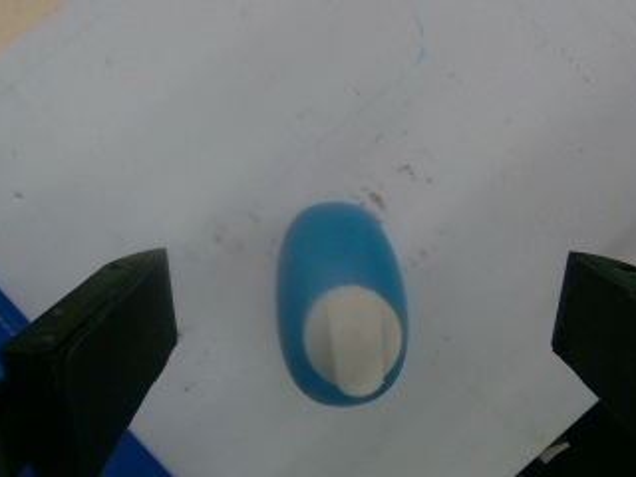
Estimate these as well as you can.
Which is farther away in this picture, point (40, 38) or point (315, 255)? It's point (40, 38).
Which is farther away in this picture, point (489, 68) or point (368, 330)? It's point (489, 68).
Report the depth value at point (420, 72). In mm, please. Maybe 336 mm.
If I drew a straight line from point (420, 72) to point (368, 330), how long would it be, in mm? About 265 mm apart.
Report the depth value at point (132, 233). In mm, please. Estimated at 323 mm.
